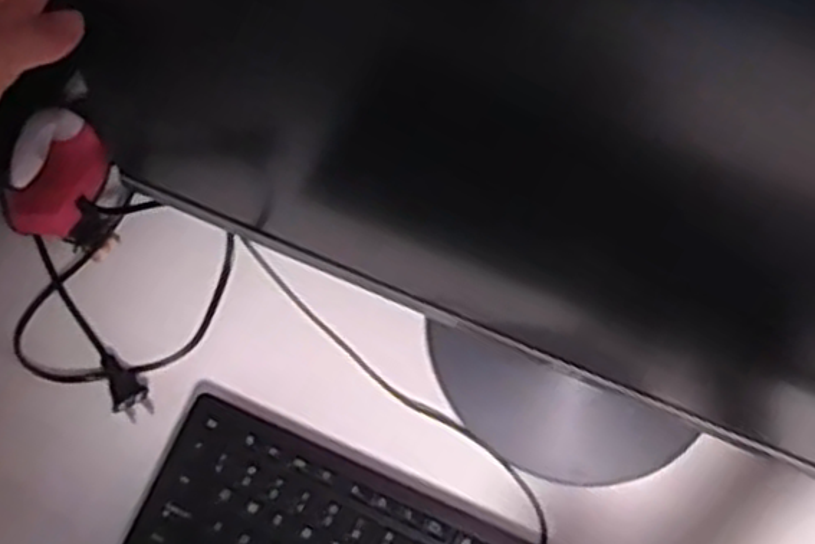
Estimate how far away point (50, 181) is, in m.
0.64
